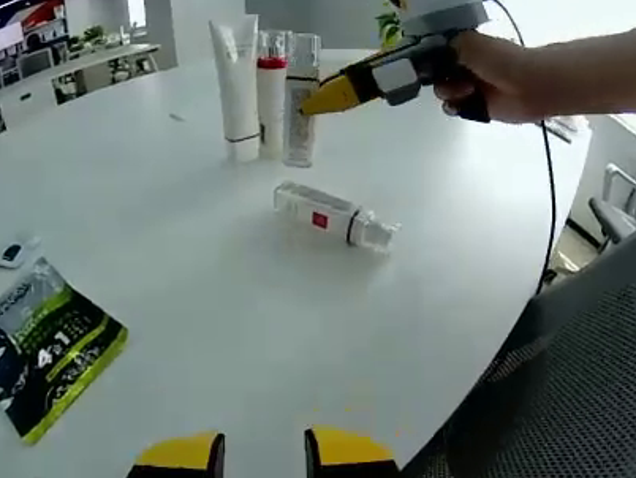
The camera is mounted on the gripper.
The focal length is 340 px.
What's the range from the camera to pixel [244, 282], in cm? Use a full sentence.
Pixel [244, 282] lies at roughly 25.5 cm from the camera.
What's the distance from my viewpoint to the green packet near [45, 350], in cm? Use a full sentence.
In this image, the depth of the green packet near [45, 350] is roughly 17.8 cm.
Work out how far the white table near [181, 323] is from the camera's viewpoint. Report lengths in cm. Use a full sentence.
The distance between the lens and the white table near [181, 323] is 21.9 cm.
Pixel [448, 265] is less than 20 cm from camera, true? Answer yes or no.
no
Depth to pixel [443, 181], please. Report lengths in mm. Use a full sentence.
Looking through the camera, pixel [443, 181] is about 420 mm away.
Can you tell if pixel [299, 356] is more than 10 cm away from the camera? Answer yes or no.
yes
